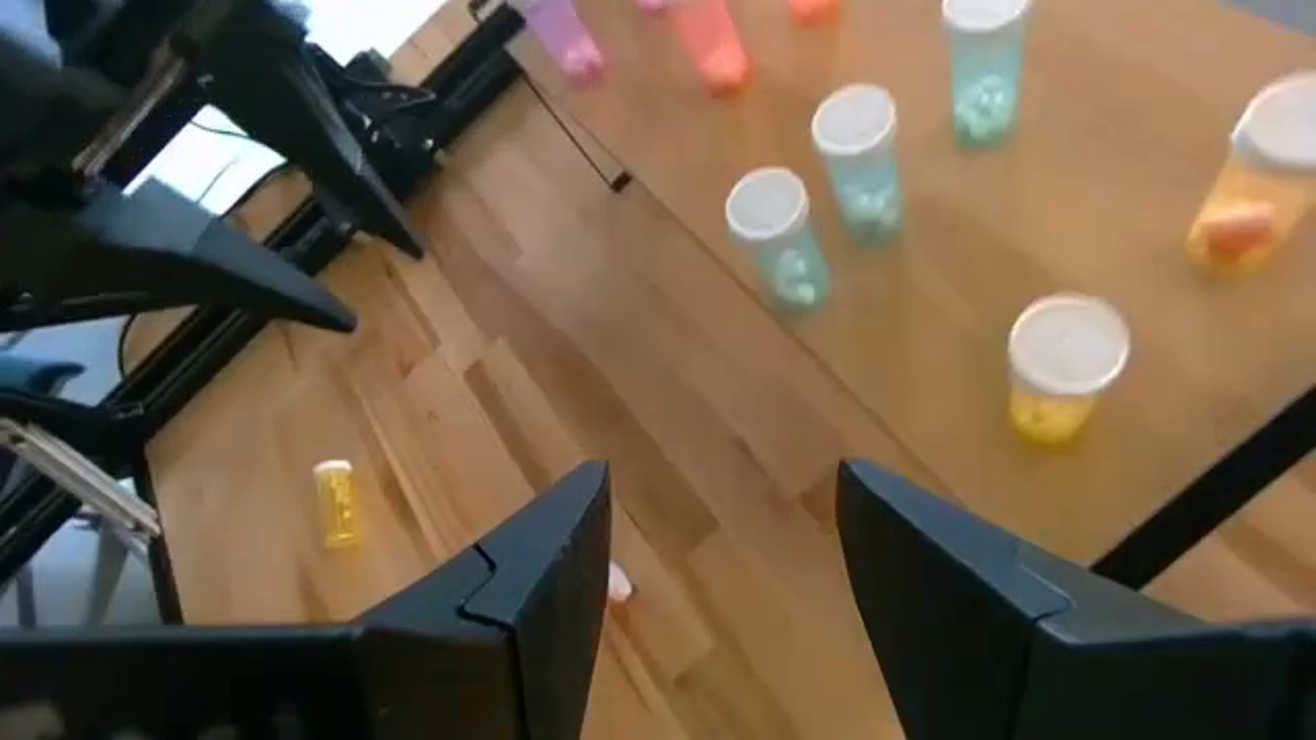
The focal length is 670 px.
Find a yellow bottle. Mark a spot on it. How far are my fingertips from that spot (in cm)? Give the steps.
Where the fingertips would meet: pixel (735, 484), depth ≈ 10.9 cm
Yellow bottle: pixel (336, 500), depth ≈ 51.8 cm
Forward = object depth − fingertip depth = 51.8 − 10.9 = 40.9 cm
Right of the fingertips ≈ -27.3 cm
Down from the fingertips ≈ 8.3 cm
Distance = √(forward² + right² + down²) = √(40.9² + (-27.3)² + 8.3²) = 49.9 cm
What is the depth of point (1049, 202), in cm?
24.5
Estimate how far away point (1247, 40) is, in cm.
23.8
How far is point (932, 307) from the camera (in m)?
0.247
